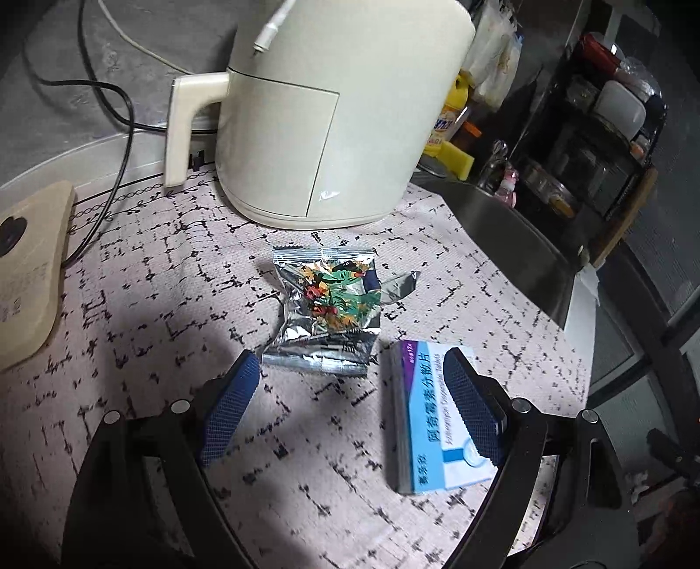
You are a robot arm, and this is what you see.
What is the direct line distance between the surface at (561,381) and the crumpled silver snack wrapper @ (328,311) (centimetres)? A rough figure will do. Digits only.
28

What distance separates the patterned counter cloth @ (153,307) from the camera (centimetres)? A rough figure will do. Digits only.
16

Need depth of the crumpled silver snack wrapper @ (328,311) from the camera. Report lengths in centimetres. A rough figure will do. Digits only.
17

